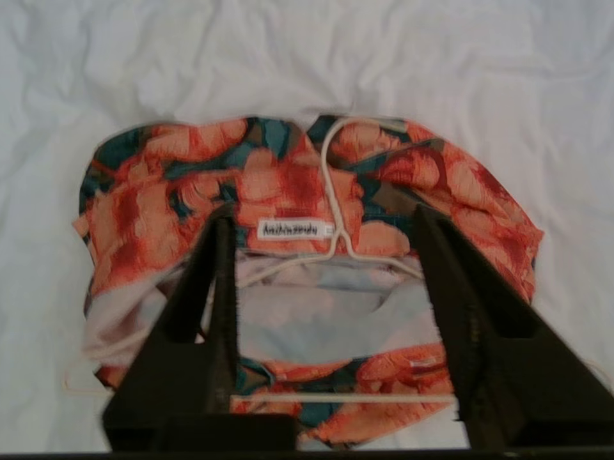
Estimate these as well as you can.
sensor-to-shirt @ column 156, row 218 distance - 315 mm.
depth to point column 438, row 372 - 310 mm.
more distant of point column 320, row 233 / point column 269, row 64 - Point column 269, row 64.
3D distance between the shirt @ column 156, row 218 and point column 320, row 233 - 127 mm.
